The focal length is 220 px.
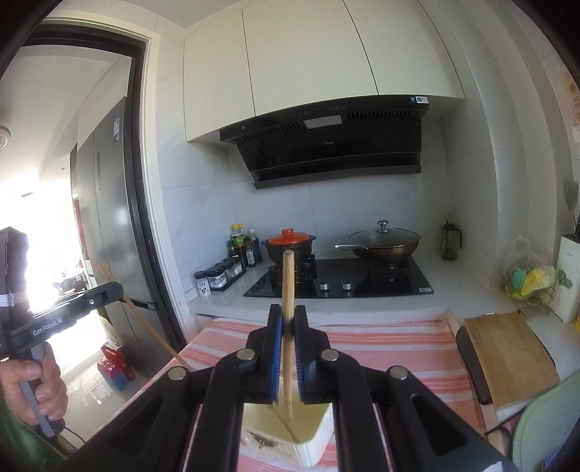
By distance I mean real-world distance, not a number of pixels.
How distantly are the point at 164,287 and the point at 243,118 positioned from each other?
78.1 cm

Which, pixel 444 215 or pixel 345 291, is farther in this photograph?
pixel 444 215

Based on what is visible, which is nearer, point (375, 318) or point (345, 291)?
point (375, 318)

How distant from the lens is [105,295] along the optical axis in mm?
159

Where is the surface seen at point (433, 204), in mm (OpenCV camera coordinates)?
(775, -243, 973)

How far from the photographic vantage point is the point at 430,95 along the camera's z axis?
0.549 meters

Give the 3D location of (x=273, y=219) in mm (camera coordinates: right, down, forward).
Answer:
(-74, -181, 1285)

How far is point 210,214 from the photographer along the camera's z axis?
110.3 cm

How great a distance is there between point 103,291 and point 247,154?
101.3 centimetres

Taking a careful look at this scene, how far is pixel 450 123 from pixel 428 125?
0.534ft

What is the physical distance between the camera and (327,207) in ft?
3.851

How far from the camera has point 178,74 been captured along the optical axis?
76.7 centimetres

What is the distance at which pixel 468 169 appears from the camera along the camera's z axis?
2.172 feet

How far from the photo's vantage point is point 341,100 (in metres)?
0.674

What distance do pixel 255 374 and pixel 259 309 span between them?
0.730 m

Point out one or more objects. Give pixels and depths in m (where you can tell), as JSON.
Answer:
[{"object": "fridge", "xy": [105, 236], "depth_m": 0.946}, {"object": "wooden cutting board", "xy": [508, 356]}]

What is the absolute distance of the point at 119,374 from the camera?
118.3 centimetres

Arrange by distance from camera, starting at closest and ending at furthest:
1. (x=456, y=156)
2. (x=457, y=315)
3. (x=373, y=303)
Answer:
(x=457, y=315) < (x=373, y=303) < (x=456, y=156)
